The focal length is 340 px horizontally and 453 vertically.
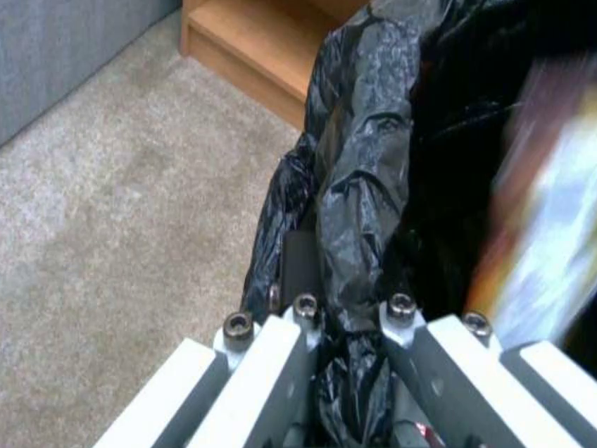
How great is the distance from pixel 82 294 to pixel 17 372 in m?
0.082

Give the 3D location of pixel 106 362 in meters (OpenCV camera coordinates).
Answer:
(-0.212, 0.115, 0.378)

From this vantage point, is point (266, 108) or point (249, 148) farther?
point (266, 108)

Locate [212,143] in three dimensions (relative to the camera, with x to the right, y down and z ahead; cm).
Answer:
(-14.7, -10.4, 58.9)

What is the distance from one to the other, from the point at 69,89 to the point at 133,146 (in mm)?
117

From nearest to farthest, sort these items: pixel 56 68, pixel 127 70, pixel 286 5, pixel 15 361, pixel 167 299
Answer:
pixel 15 361 < pixel 167 299 < pixel 56 68 < pixel 127 70 < pixel 286 5

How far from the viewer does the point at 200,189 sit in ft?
1.753

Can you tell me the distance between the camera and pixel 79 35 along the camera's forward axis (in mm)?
510

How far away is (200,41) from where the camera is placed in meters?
0.663

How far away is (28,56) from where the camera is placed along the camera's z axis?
1.441ft

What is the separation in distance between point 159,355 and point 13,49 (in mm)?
334

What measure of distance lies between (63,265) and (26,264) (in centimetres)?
3.7

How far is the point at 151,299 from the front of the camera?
42.7 cm

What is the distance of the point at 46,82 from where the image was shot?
18.98 inches

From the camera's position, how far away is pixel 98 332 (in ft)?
1.276

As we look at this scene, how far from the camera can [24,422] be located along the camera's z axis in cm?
33.0

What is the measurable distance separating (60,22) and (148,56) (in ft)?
0.597

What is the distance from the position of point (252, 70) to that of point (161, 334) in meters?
0.409

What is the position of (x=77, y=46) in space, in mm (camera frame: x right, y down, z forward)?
(-332, -201, 512)

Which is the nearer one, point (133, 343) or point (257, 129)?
point (133, 343)

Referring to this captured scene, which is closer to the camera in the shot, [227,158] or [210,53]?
[227,158]

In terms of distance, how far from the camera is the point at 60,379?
0.356 meters

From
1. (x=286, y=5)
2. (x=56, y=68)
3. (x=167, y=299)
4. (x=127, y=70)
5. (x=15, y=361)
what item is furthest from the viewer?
(x=286, y=5)
